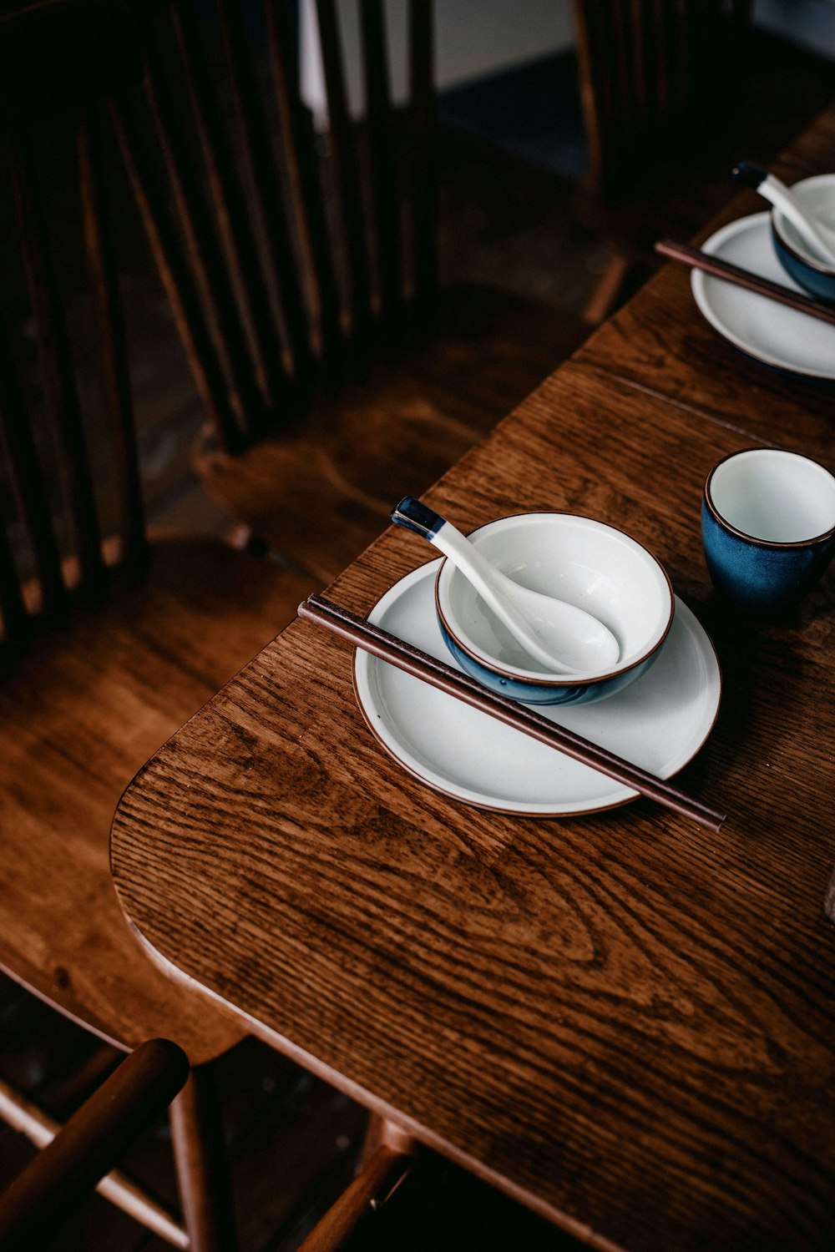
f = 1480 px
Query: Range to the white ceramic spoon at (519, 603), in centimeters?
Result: 73.7 cm
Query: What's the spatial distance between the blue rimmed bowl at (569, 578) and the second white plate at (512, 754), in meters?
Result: 0.103 m
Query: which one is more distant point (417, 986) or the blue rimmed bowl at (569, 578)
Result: the blue rimmed bowl at (569, 578)
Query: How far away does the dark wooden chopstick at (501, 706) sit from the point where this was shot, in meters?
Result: 0.687 m
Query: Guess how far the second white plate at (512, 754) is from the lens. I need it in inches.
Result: 28.0 in
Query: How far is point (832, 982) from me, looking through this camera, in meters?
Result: 0.653 m
